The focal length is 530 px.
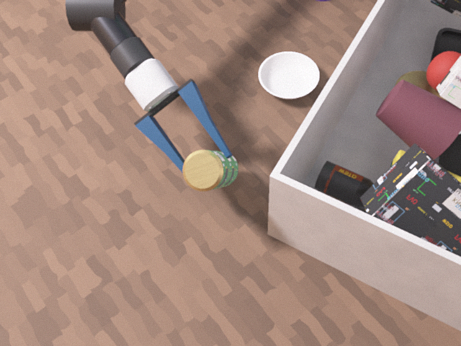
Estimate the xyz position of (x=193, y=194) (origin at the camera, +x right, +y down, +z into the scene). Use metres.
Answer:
(-0.057, 0.033, 0.814)

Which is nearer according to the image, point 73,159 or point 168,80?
point 168,80

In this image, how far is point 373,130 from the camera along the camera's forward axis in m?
0.856

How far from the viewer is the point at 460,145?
820mm

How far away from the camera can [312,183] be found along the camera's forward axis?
0.811 metres

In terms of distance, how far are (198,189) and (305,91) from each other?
1.049ft

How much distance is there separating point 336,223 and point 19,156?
53.5 cm

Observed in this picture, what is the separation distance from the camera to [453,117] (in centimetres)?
70.7

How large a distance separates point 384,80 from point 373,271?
0.371 m

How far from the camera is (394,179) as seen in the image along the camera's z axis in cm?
65.1

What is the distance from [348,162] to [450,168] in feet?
0.500

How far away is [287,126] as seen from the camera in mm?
871

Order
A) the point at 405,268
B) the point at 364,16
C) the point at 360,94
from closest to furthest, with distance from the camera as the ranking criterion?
the point at 405,268
the point at 360,94
the point at 364,16

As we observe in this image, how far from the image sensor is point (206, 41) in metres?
0.977

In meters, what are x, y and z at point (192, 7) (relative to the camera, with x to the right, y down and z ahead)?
(-0.074, -0.321, 1.025)

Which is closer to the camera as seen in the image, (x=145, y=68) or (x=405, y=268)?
(x=405, y=268)

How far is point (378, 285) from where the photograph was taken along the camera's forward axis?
71.3 cm
